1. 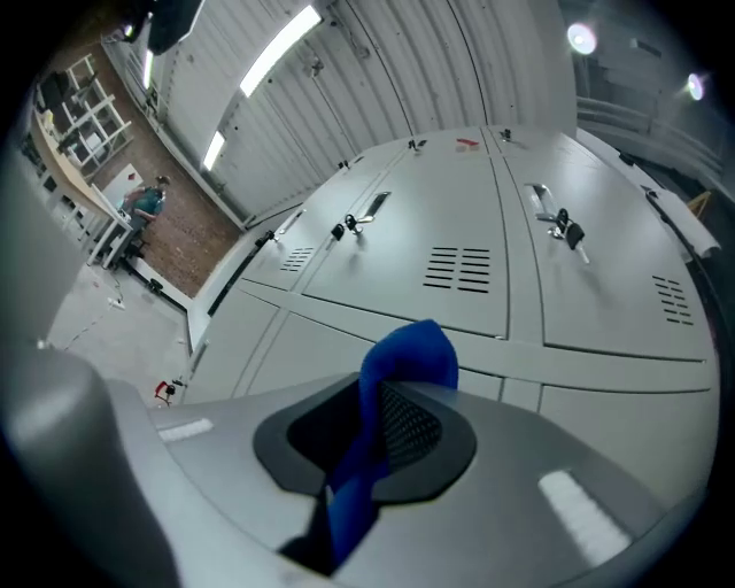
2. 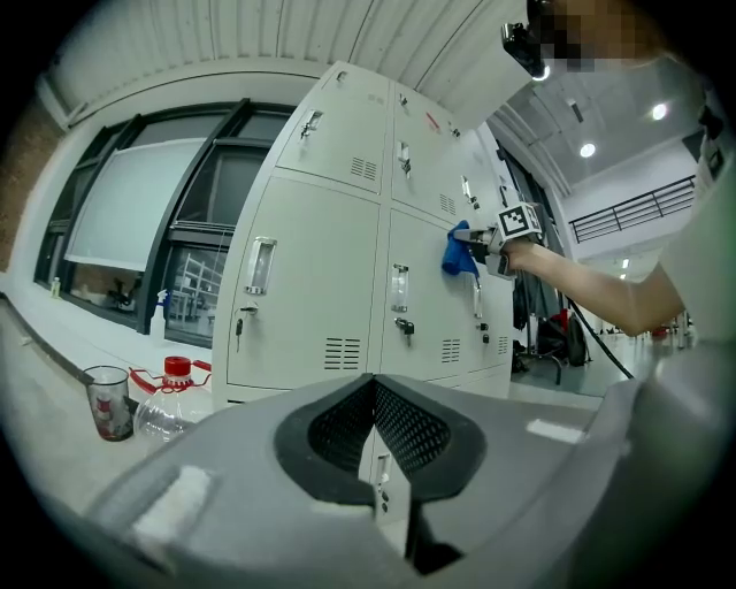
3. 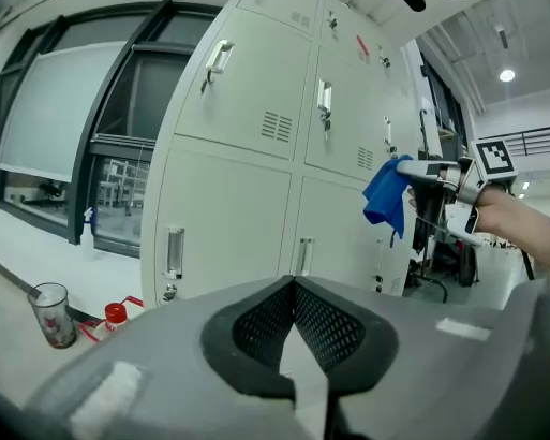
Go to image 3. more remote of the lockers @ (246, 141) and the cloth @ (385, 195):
The lockers.
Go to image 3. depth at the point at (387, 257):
0.509 metres.
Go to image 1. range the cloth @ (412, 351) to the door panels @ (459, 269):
0.117 metres.
